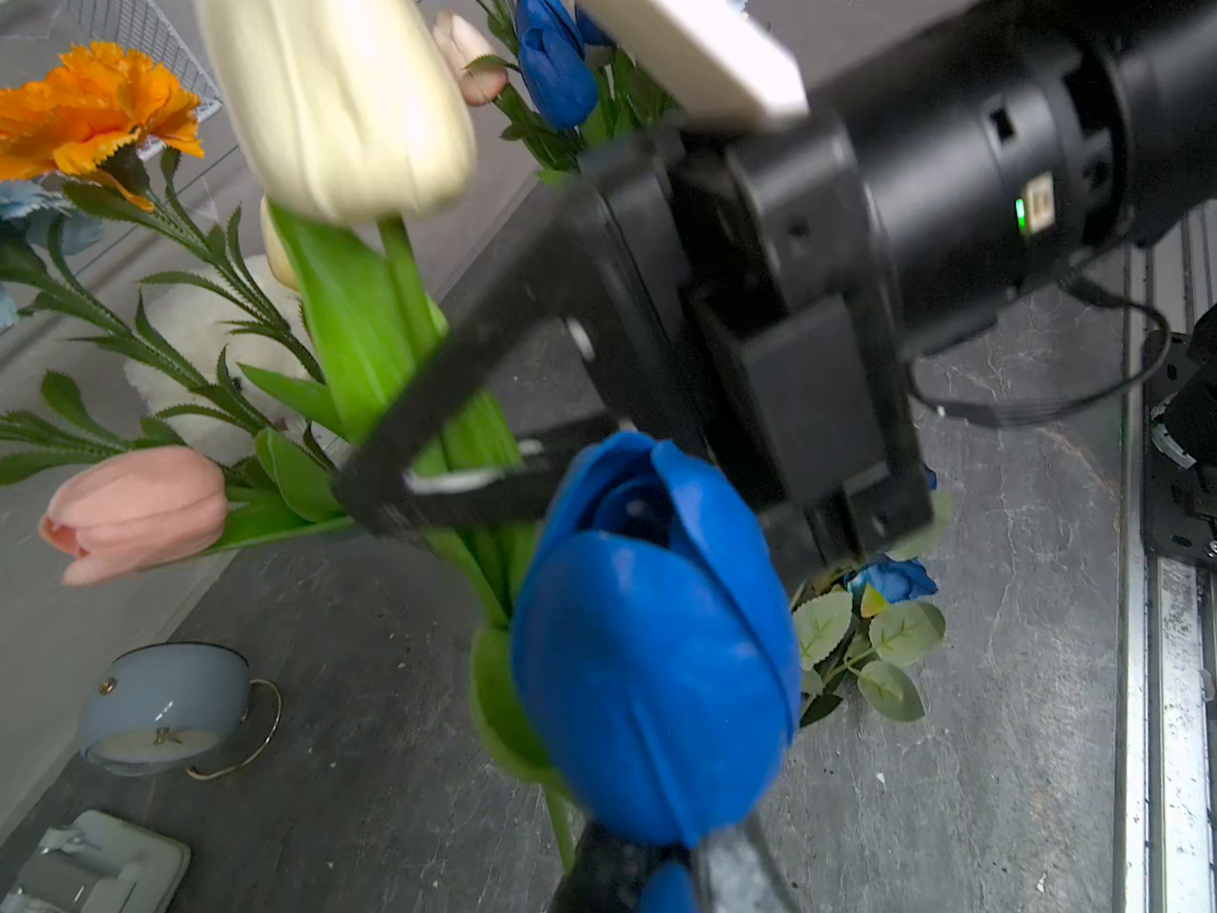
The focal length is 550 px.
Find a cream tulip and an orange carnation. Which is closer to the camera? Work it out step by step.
Cream tulip: pixel (336, 81), depth ≈ 8.0 cm
Orange carnation: pixel (108, 101), depth ≈ 20.4 cm
Comparison: 8.0 < 20.4
Closer to the camera: cream tulip
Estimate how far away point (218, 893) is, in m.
0.376
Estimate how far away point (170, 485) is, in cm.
17.4
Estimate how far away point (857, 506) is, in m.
0.082
